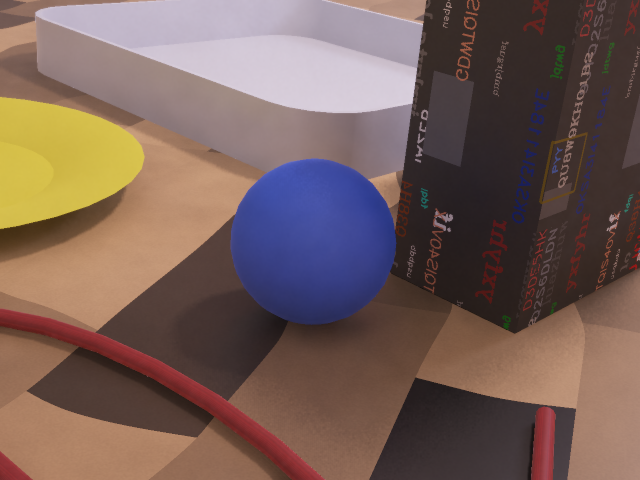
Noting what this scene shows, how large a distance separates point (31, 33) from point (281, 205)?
19.28 inches

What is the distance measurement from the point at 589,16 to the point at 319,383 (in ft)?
0.464

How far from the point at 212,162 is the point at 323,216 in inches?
7.46

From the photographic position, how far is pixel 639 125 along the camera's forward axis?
33.0 cm

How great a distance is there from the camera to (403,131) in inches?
18.18

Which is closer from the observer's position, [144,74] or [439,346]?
[439,346]

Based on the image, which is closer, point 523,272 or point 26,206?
point 523,272

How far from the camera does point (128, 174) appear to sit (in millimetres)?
389

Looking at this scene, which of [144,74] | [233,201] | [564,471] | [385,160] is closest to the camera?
[564,471]

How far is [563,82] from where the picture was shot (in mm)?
281

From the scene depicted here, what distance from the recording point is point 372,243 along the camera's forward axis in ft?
0.933

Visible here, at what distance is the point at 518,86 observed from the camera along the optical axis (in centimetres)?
29.3

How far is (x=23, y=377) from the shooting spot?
0.265m

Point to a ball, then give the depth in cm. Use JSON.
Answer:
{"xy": [313, 241], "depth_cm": 27.7}

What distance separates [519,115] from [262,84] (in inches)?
13.02

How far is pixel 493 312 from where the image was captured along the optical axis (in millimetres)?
321

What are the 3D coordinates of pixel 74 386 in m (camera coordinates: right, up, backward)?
(-0.073, -0.043, -0.263)

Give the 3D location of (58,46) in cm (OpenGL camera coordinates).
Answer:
(-16.6, 12.3, -56.4)
